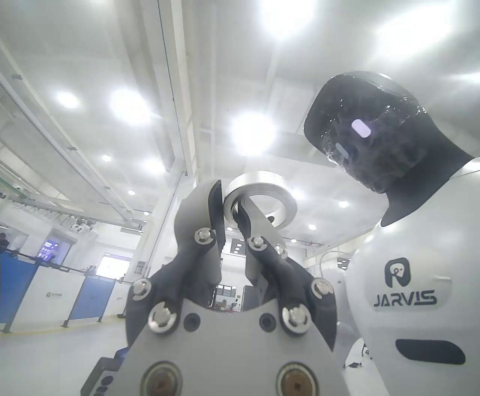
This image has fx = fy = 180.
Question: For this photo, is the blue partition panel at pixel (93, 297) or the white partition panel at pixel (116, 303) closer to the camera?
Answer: The blue partition panel

